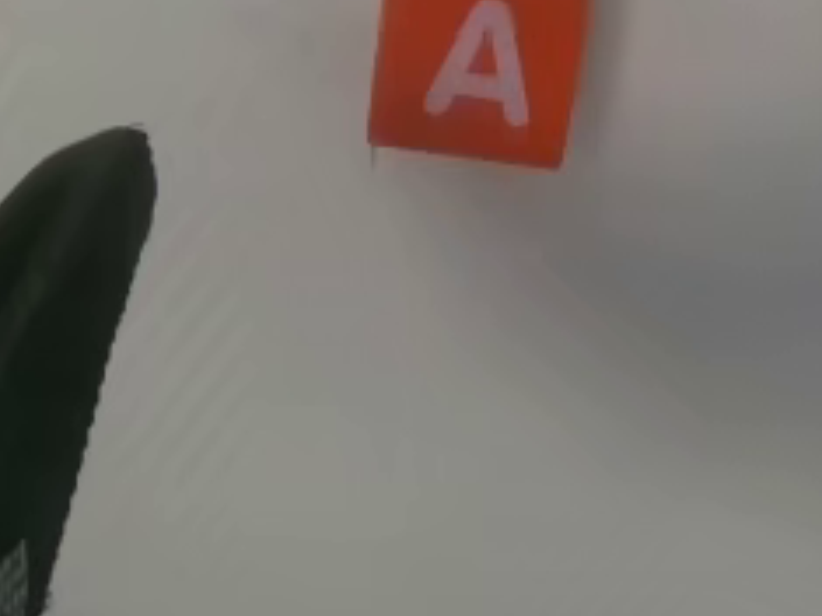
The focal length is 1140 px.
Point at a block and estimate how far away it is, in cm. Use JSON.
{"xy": [487, 57], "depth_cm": 16.7}
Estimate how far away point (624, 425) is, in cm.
20.3
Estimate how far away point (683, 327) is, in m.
0.197
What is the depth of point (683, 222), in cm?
19.2
